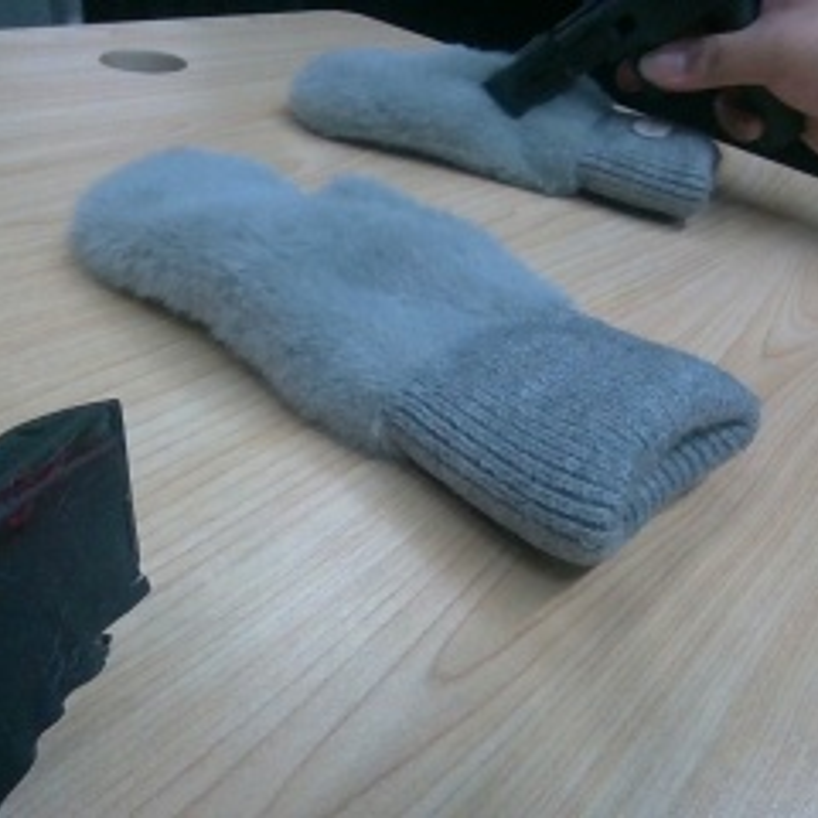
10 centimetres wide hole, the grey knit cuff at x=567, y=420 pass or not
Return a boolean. true
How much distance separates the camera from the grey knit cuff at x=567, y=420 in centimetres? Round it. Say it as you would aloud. seventeen centimetres
